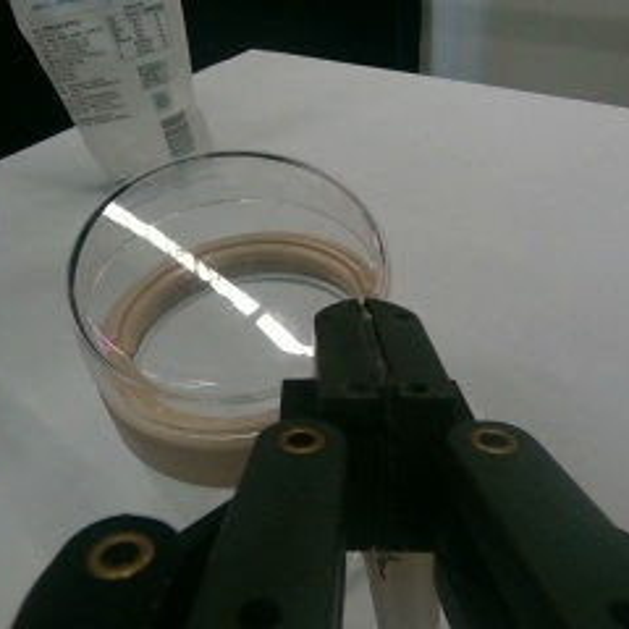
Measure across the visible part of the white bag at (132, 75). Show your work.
True size ≈ 8.9 cm
Endpoints: (58, 92), (188, 63)
Size in pixels = √((188 − 58)² + (92 − 63)²) = 133 px
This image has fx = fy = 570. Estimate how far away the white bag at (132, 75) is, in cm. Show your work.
Depth = focal length × true size ÷ size in pixels = 570 × 8.9 ÷ 133 = 38.1 cm
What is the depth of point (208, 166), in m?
0.17
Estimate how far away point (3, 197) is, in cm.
43.7
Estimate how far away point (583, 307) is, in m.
0.27
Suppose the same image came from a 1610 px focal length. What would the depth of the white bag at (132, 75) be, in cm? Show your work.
Depth = focal length × true size ÷ size in pixels = 1610 × 8.9 ÷ 133 = 107.7 cm
